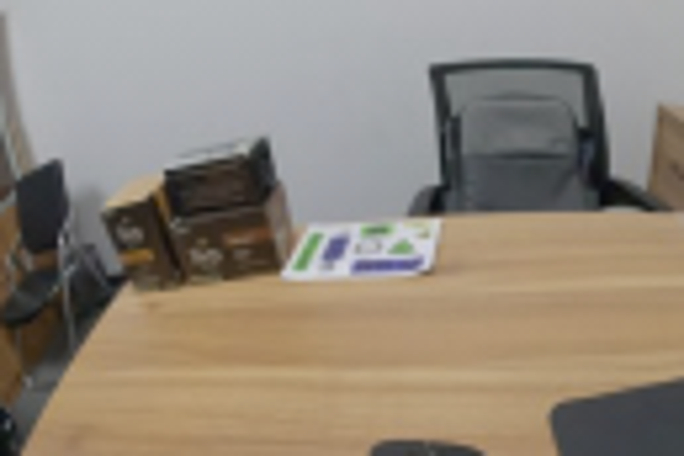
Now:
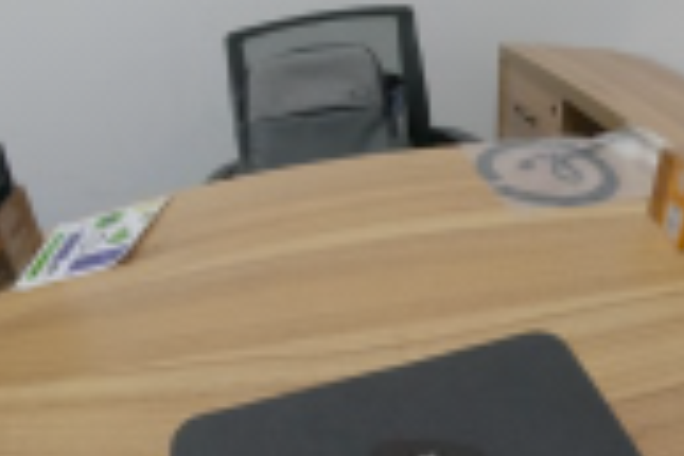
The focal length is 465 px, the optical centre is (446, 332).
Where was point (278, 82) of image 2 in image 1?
[488, 123]
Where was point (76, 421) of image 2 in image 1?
[439, 398]
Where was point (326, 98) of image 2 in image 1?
[530, 143]
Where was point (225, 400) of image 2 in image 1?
[579, 389]
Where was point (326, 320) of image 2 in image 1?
[631, 342]
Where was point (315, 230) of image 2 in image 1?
[595, 273]
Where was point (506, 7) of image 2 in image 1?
[656, 63]
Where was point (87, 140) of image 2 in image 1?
[247, 137]
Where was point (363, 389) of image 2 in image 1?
[670, 389]
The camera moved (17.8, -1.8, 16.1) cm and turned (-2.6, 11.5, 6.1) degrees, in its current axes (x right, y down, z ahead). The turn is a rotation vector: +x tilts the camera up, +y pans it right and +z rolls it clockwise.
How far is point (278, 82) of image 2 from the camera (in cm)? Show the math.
In image 1: (488, 123)
Lens distortion: too large to triangulate
Depth ≈ 75.6 cm
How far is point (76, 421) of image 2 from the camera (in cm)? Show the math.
In image 1: (439, 398)
Lens distortion: too large to triangulate
Depth ≈ 24.4 cm
